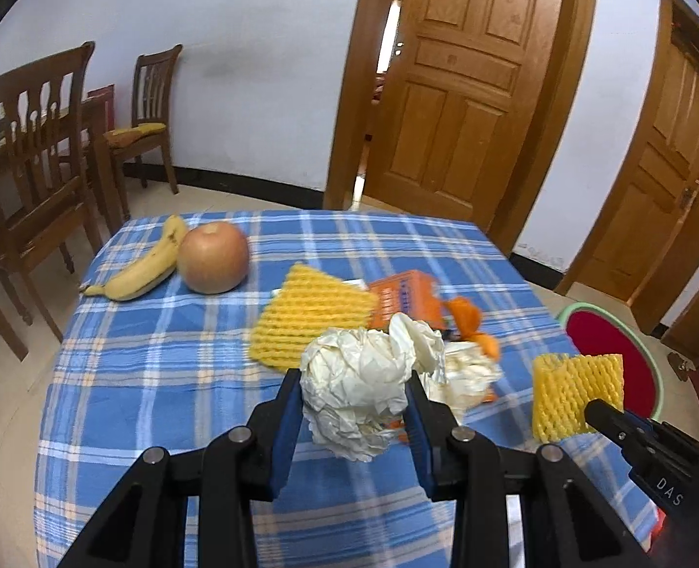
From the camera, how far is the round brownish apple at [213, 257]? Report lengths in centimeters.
Its depth is about 23.9 centimeters.
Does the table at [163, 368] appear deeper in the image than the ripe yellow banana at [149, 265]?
no
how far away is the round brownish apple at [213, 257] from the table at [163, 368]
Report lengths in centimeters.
10.2 centimeters or so.
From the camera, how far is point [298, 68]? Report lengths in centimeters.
Close to 110.5 centimeters.
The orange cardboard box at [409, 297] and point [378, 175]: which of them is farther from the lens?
Point [378, 175] is more distant.
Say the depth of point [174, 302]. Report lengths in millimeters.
Its depth is about 253 millimeters.
